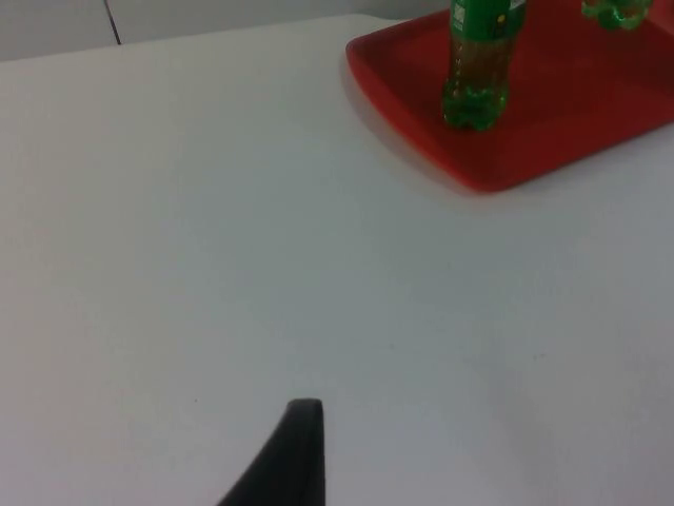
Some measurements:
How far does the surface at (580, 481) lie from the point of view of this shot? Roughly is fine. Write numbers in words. forty centimetres
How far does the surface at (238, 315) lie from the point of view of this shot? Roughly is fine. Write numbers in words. forty-nine centimetres
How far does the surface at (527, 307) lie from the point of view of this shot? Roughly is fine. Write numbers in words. forty-eight centimetres
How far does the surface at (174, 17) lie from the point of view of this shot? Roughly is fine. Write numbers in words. seventy-one centimetres
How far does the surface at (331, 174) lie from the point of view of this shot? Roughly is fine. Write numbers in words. fifty-eight centimetres
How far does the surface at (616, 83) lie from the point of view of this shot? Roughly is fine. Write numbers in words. sixty-five centimetres
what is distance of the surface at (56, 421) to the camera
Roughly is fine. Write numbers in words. forty-four centimetres
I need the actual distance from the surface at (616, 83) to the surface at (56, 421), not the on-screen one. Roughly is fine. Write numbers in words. fifty-nine centimetres
